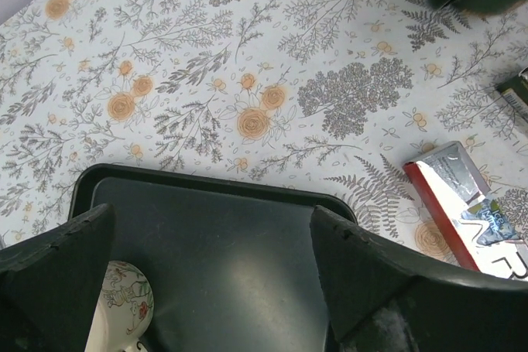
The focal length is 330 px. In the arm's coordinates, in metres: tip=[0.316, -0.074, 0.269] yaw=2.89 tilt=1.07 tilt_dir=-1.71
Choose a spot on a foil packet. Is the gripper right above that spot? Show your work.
Foil packet: pixel (458, 189)
Going straight down, the gripper lands at: (257, 225)
Error right in the image ≈ 0.199 m
Error up in the image ≈ 0.032 m
Image right, in the arm's axes = (cos(yaw), sin(yaw)) = (cos(2.89), sin(2.89)) = (-0.969, 0.249)
Image up, in the arm's axes = (-sin(yaw), cos(yaw)) = (-0.249, -0.969)
Move = error right * image right + error up * image up = 0.199 * (-0.969, 0.249) + 0.032 * (-0.249, -0.969) = (-0.201, 0.019) m
Target = tip + move = (0.316, -0.074) + (-0.201, 0.019) = (0.115, -0.055) m
Distance to move = sqrt((-0.201)^2 + 0.019^2) = 0.202 m
Lined up (within 0.02 m)? 0.202 >= 0.02, so no
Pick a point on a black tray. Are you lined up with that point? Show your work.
Black tray: pixel (218, 228)
Going straight down, the gripper lands at: (257, 225)
Error right in the image ≈ -0.047 m
Error up in the image ≈ -0.003 m
Image right, in the arm's axes = (cos(yaw), sin(yaw)) = (cos(2.89), sin(2.89)) = (-0.969, 0.249)
Image up, in the arm's axes = (-sin(yaw), cos(yaw)) = (-0.249, -0.969)
Move = error right * image right + error up * image up = -0.047 * (-0.969, 0.249) + (-0.003) * (-0.249, -0.969) = (0.046, -0.009) m
Target = tip + move = (0.316, -0.074) + (0.046, -0.009) = (0.362, -0.083) m
Distance to move = sqrt(0.046^2 + (-0.009)^2) = 0.047 m
Lined up (within 0.02 m)? 0.047 >= 0.02, so no
